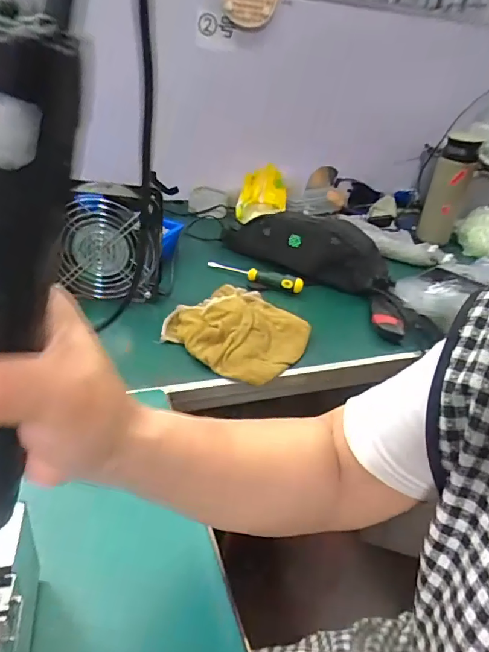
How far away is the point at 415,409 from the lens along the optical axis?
0.277m

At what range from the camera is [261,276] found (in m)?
0.723

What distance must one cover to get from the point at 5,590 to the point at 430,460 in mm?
246

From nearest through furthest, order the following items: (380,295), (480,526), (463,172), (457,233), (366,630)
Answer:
(480,526)
(366,630)
(380,295)
(463,172)
(457,233)

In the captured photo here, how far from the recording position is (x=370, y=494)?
32.3 cm

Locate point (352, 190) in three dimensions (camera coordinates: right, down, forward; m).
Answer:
(0.252, -0.317, 1.080)

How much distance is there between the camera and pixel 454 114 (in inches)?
61.49

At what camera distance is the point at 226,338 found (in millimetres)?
544

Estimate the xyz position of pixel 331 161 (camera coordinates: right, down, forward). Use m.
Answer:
(0.323, -0.609, 1.708)

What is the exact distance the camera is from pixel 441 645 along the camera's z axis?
25.5 cm

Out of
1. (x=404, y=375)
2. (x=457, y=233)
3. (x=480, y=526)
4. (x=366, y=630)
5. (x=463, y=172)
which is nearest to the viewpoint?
(x=480, y=526)

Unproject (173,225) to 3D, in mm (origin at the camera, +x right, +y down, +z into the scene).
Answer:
(-123, -175, 796)

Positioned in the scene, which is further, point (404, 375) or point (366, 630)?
point (366, 630)

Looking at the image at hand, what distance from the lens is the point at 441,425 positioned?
259 mm

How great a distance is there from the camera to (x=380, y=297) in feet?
2.266

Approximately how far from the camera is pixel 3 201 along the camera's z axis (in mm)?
143

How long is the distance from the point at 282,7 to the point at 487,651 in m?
0.995

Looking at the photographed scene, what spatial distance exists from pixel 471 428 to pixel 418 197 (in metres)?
1.009

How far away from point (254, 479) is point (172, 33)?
1.136m

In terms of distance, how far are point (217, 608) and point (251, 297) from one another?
41.6 centimetres

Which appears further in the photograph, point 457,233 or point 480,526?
point 457,233

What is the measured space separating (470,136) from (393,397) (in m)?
0.744

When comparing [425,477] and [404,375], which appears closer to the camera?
[425,477]
